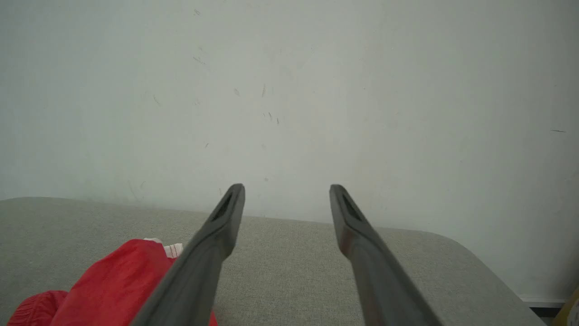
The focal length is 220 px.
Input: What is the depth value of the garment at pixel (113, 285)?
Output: 205 mm
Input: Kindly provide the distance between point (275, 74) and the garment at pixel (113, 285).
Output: 448 mm
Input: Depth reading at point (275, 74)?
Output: 496 mm
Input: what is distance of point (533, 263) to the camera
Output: 590 mm
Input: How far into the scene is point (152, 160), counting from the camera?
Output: 599 mm
